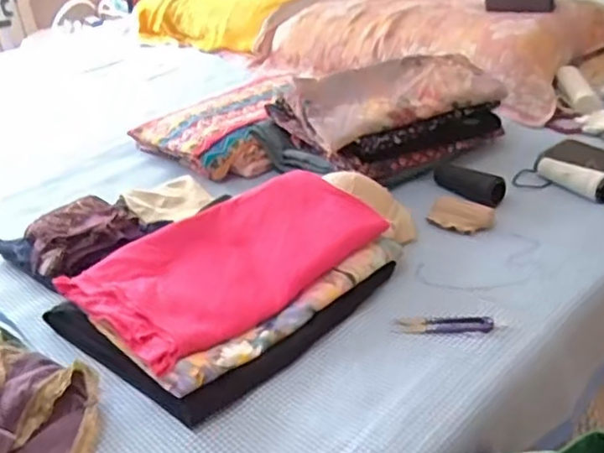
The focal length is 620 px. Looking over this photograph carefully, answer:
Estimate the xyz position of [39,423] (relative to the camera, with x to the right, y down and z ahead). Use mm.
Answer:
(-232, 174, 551)

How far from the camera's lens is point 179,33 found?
1669 millimetres

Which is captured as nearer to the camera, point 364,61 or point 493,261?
point 493,261

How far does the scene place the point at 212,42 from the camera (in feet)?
4.970

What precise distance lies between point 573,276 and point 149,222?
20.91 inches

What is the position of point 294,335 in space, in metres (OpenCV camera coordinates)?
(-0.007, 0.110, 0.629)

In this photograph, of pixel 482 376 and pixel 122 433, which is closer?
pixel 122 433

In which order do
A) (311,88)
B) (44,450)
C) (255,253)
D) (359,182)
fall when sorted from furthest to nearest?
1. (311,88)
2. (359,182)
3. (255,253)
4. (44,450)

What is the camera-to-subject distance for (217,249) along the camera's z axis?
27.48 inches

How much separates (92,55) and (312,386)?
59.59 inches

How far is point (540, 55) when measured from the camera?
1149 millimetres

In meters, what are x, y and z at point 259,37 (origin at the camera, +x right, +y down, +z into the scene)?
(-0.097, -0.431, 1.418)

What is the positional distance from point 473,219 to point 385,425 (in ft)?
1.093

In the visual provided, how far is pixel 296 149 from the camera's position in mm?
931

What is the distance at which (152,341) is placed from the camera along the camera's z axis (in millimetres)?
580

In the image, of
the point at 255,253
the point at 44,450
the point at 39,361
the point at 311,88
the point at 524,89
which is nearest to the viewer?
the point at 44,450

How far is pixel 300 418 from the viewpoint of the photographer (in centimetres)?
56.4

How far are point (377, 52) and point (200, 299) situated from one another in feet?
2.539

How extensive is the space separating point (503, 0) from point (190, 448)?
990mm

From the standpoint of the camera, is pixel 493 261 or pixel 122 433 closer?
pixel 122 433

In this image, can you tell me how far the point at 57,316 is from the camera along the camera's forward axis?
665mm

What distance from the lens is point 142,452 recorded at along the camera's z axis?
1.740ft

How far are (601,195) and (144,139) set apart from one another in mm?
705
